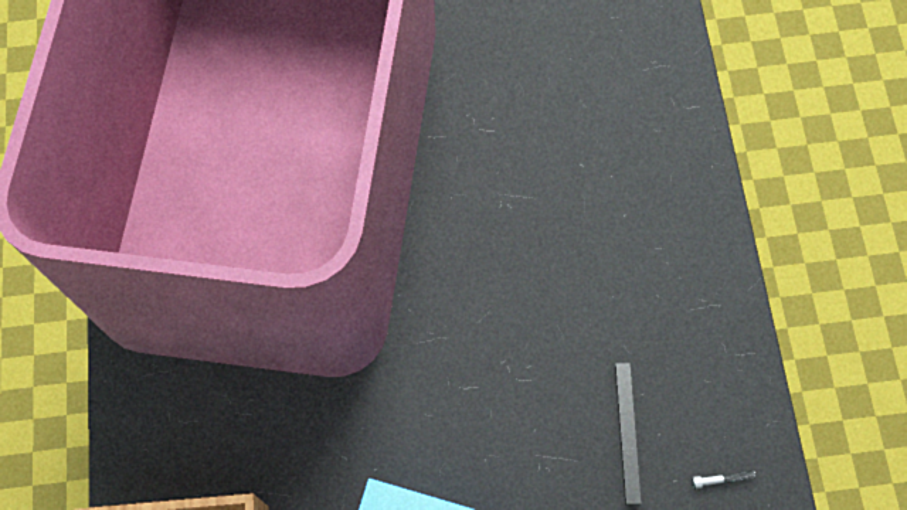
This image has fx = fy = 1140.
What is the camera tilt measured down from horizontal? 70°
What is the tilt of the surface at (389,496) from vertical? 90°
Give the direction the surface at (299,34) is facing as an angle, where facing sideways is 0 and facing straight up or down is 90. 90°
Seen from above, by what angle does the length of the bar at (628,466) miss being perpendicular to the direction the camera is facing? 89°
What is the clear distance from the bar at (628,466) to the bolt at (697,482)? 3.9 cm
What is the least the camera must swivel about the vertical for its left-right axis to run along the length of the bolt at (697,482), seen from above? 8°
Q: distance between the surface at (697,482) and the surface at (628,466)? 5.1 cm
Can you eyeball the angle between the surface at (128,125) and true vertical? 0°
